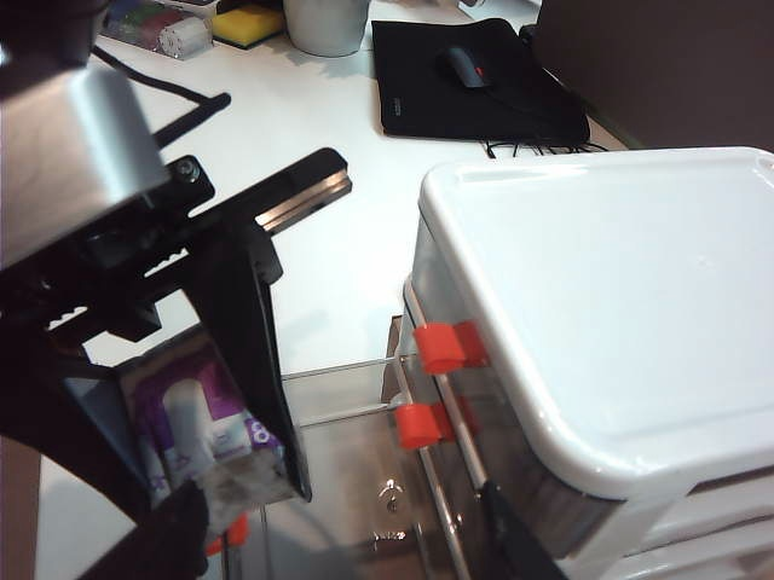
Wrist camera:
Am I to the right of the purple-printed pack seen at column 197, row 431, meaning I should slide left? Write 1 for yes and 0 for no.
1

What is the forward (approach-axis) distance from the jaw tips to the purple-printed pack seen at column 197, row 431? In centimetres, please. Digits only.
5.4

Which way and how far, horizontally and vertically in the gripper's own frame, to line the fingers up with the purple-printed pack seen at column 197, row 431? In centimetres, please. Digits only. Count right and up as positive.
(-5.1, -4.1)

